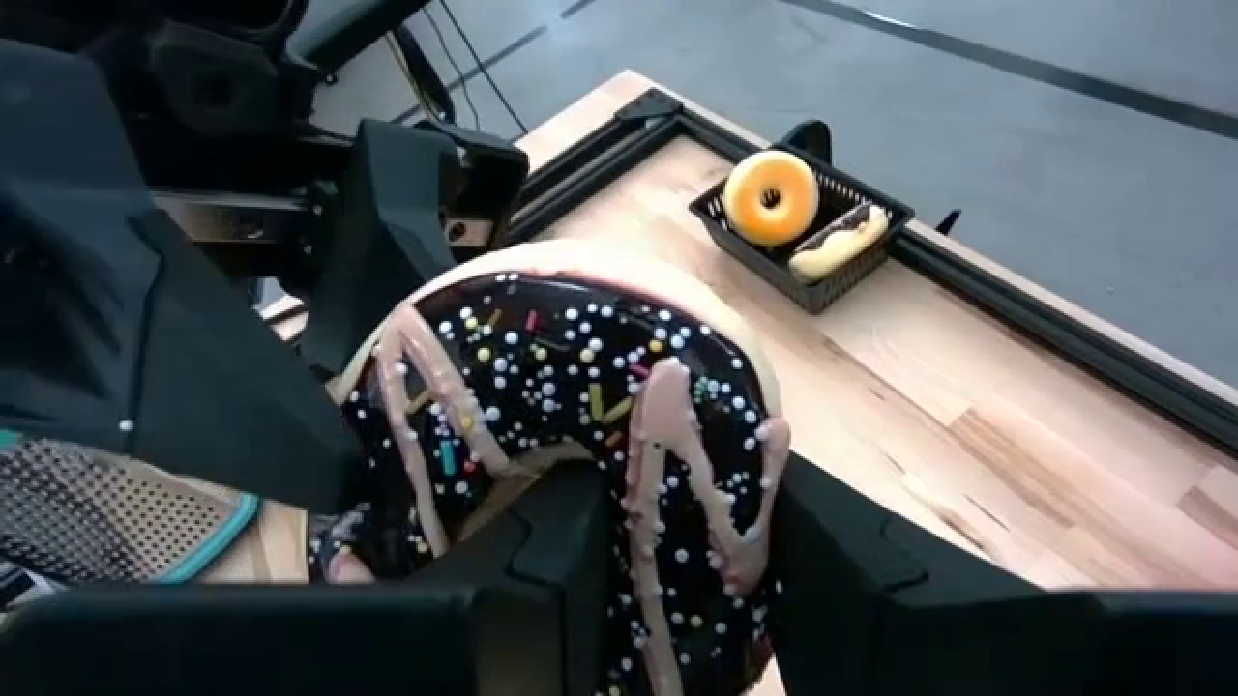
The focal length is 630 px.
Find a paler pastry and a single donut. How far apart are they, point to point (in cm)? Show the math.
Paler pastry: pixel (846, 242), depth ≈ 48.1 cm
Single donut: pixel (561, 368), depth ≈ 8.2 cm
Offset across the image ≈ 19.9 cm
Depth offset = 48.1 - 8.2 = 39.9 cm
Distance = sqrt(offset across the image^2 + depth offset^2) = sqrt(19.9^2 + 39.9^2) = 44.6 cm
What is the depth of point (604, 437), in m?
0.082
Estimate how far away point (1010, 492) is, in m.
0.404
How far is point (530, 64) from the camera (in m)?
2.862
